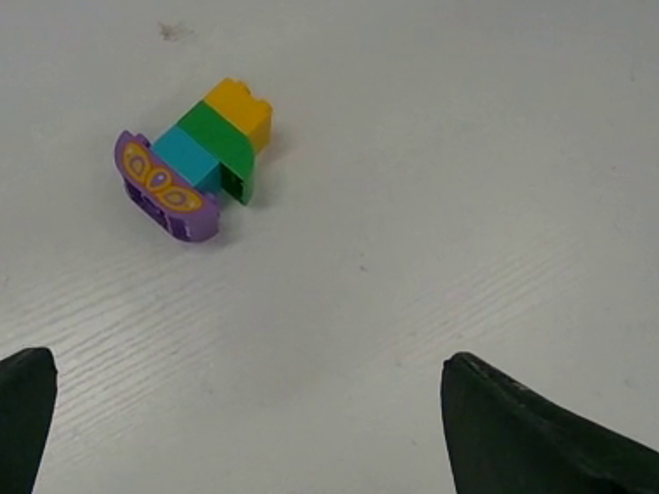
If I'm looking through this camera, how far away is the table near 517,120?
40.1 cm

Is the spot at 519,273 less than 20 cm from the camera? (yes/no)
no

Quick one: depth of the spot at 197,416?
31.9 cm

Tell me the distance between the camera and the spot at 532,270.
36.9 cm

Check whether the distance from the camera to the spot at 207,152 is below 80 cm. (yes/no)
yes

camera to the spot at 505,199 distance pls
38.2 cm

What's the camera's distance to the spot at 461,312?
35.5 cm

